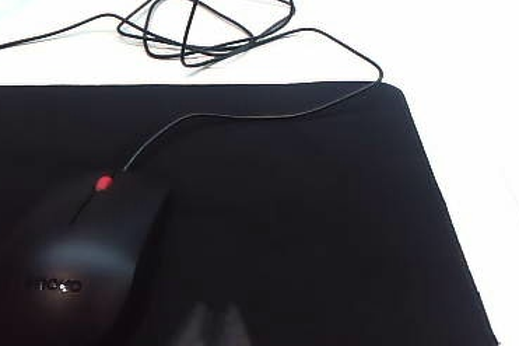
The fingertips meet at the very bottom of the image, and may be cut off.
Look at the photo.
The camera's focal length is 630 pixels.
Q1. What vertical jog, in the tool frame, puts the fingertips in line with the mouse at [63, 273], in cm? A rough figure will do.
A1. Move 11 centimetres down.

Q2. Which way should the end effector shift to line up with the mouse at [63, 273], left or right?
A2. The answer is left.

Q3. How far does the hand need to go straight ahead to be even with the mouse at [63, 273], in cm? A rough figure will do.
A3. 11 centimetres or so.

